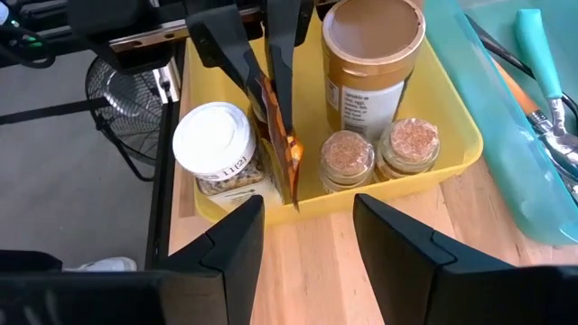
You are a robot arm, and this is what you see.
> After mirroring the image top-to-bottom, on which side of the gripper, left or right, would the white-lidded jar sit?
left
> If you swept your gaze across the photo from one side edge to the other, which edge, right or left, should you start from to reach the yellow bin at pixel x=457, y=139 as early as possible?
right
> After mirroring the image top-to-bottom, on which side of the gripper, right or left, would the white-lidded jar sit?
left
